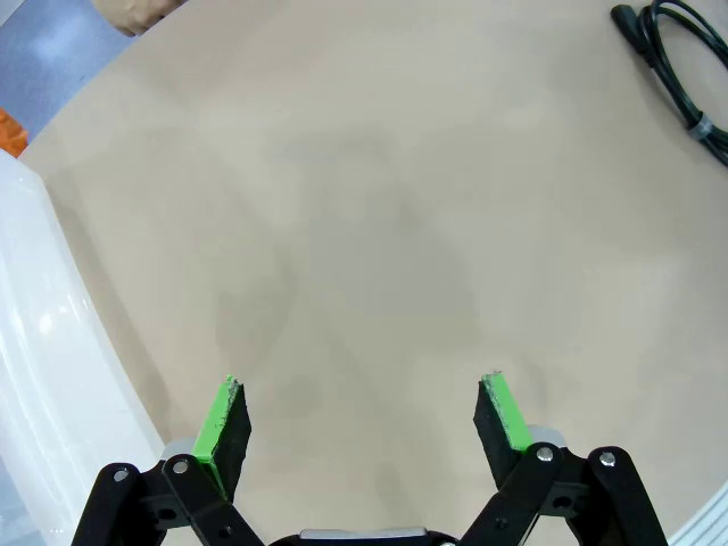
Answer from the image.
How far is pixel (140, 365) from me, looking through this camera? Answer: 261 mm
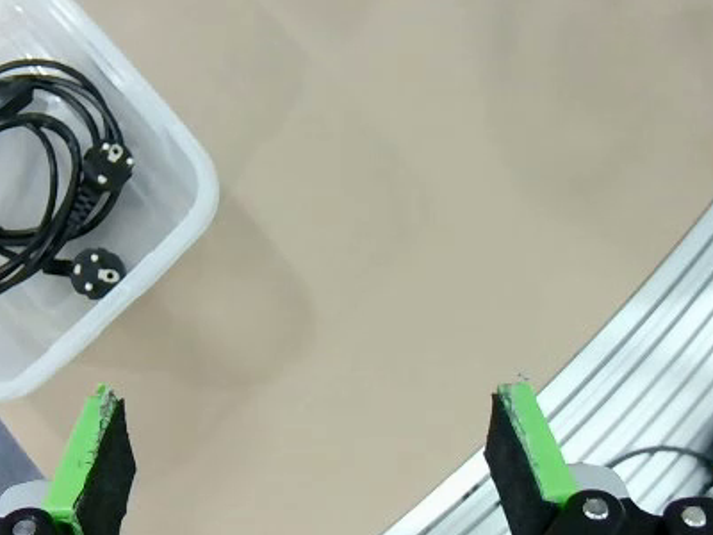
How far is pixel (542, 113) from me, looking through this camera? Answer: 508 mm
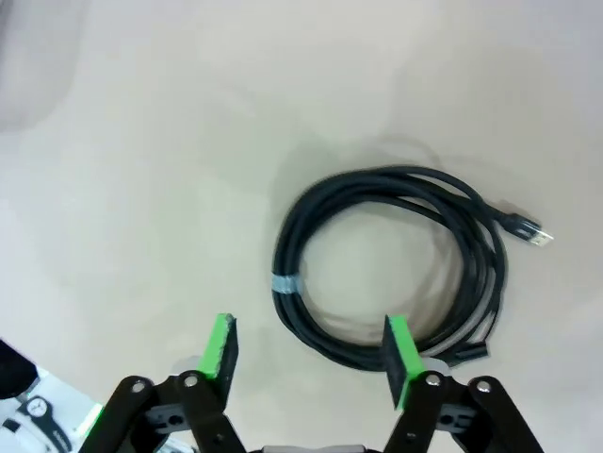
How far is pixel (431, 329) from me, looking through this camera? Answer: 215 mm
